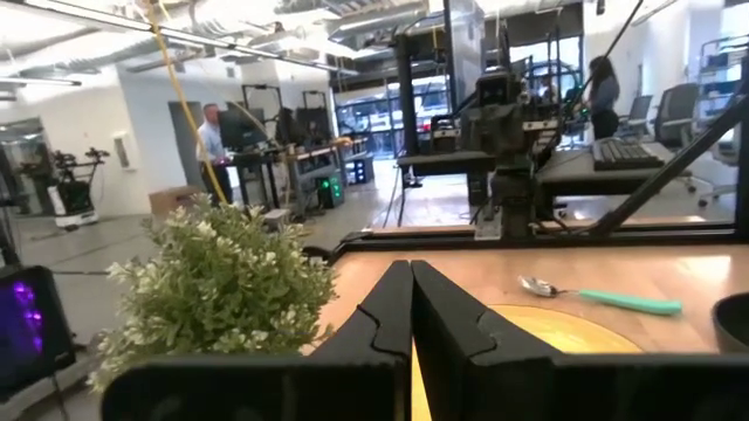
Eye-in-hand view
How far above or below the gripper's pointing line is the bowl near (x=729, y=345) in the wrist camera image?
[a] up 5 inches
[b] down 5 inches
[b]
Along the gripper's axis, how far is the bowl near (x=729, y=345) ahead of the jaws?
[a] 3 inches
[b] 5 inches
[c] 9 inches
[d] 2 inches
[b]
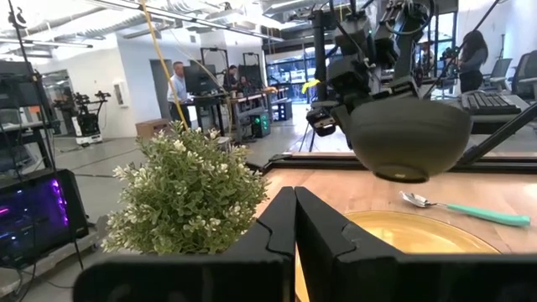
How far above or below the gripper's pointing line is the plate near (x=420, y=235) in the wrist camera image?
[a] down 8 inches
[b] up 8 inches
[a]
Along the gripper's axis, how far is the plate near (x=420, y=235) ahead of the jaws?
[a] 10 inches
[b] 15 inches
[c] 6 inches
[a]
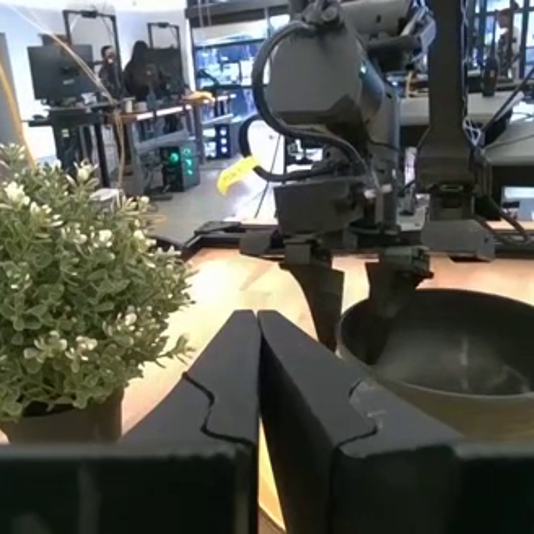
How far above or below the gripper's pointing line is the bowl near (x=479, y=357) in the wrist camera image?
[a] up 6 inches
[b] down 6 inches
[b]
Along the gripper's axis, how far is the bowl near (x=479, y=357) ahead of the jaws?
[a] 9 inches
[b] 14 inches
[a]
